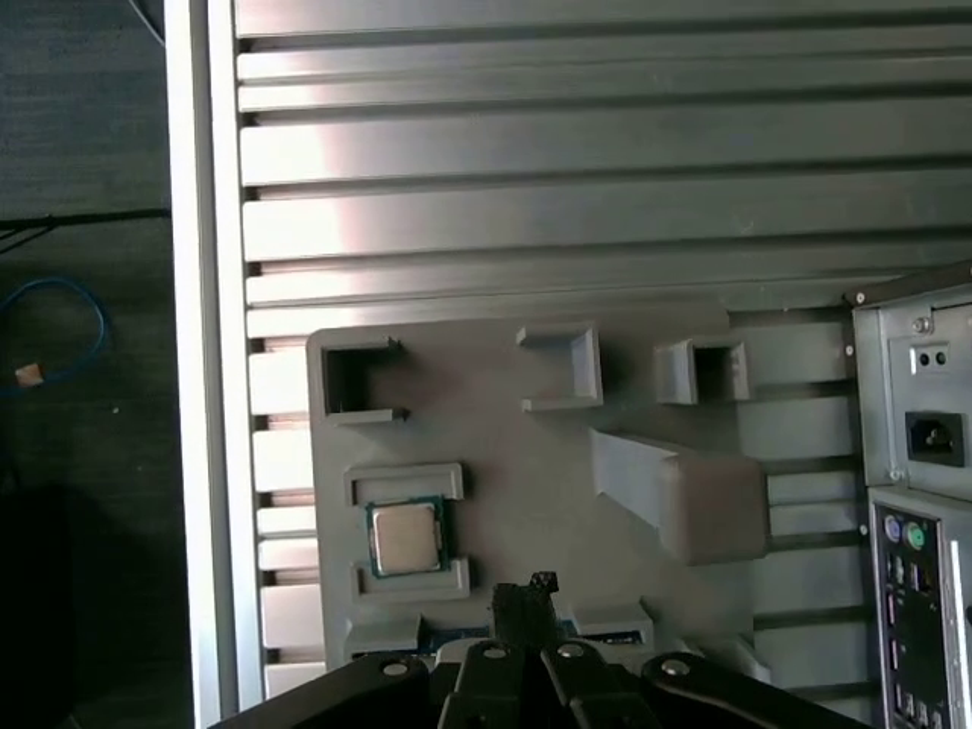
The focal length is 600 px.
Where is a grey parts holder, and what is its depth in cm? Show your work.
Location: (703, 500)
Opposite edges: (668, 551), (687, 449)
Span in pixels = sqrt((687 - 668)^2 + (551 - 449)^2) = 104 px
Real span: about 3.0 cm
Depth = focal length * real span / span in pixels = 600 * 3.0 / 104 = 17.3 cm
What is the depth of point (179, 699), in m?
1.125
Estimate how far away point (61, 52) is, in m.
1.179
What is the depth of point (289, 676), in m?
0.305
